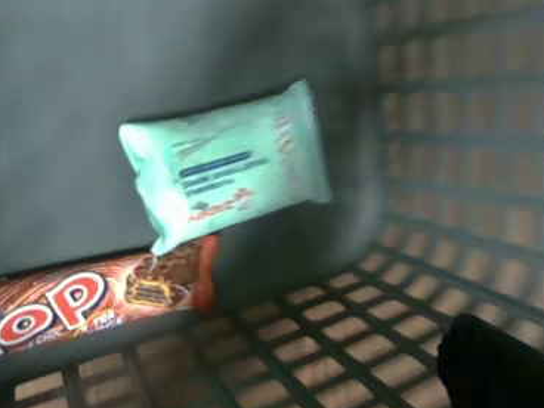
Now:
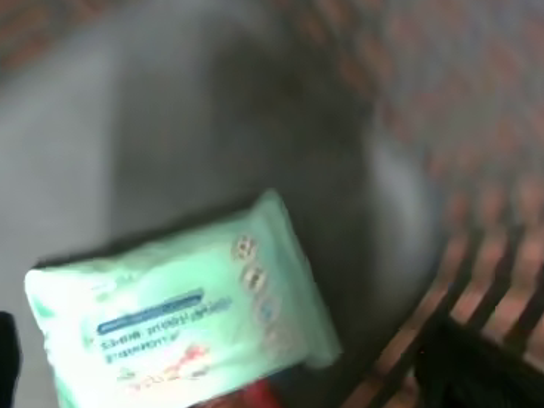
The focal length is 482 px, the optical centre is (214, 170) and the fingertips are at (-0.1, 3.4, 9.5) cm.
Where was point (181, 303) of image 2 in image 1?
[236, 158]
